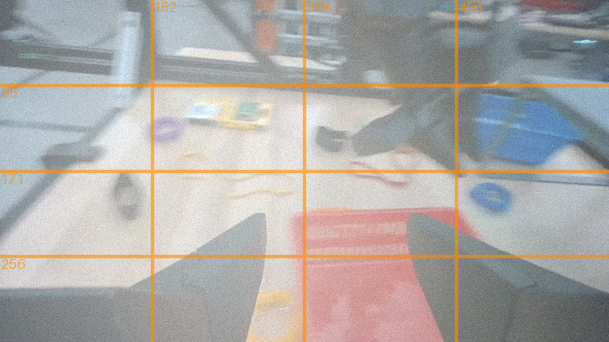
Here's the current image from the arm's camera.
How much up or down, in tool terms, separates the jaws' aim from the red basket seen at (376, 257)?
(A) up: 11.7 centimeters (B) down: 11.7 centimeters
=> B
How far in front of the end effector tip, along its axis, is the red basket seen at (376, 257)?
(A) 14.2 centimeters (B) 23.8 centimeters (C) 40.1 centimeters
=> A
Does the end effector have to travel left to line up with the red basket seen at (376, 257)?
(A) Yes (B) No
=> B
